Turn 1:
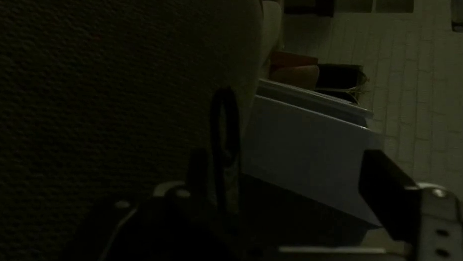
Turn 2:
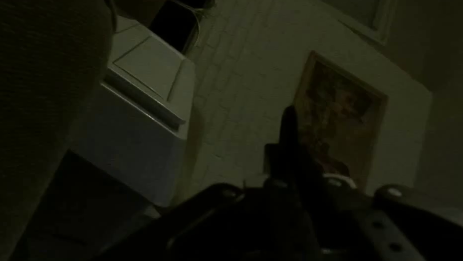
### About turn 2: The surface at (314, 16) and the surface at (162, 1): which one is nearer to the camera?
The surface at (162, 1).

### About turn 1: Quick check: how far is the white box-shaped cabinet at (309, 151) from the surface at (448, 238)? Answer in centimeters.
~33.0 cm.

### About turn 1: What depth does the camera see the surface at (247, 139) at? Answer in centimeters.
~43.8 cm.

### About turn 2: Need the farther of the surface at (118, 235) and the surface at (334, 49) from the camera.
The surface at (334, 49).

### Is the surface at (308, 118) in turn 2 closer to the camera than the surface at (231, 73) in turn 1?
Nope.

